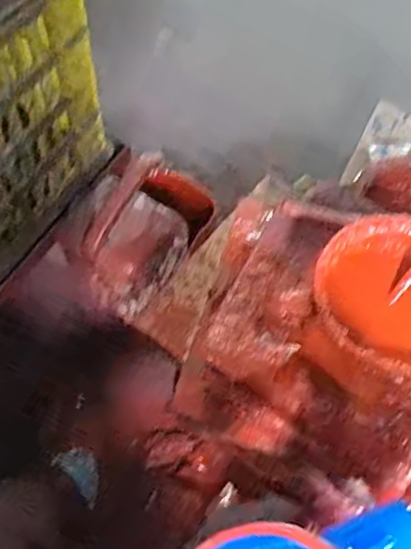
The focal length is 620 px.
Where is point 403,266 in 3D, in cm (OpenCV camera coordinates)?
(18.0, -0.5, 55.3)

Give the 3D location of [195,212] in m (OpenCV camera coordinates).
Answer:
(-0.013, -0.083, 0.886)

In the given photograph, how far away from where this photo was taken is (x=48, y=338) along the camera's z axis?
900mm

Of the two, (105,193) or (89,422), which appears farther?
(89,422)

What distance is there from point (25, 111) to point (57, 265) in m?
0.23

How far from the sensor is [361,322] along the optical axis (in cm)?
53.3

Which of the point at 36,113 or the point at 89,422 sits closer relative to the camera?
the point at 36,113

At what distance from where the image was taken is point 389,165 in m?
1.03

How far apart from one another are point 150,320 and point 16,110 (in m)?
0.30

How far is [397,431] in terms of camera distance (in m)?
0.51

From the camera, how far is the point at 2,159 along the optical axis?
0.79 metres

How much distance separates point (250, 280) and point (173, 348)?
132 mm

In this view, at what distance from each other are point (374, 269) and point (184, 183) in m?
0.38

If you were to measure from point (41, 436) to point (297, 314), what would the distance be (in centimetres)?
52.2

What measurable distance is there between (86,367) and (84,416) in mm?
72

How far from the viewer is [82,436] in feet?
2.93

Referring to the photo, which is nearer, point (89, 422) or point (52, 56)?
point (52, 56)

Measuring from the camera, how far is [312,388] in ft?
1.80

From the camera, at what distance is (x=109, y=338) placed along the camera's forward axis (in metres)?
0.93

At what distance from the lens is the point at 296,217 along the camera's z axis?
25.34 inches

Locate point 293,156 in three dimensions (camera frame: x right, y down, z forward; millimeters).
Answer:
(180, -230, 1259)
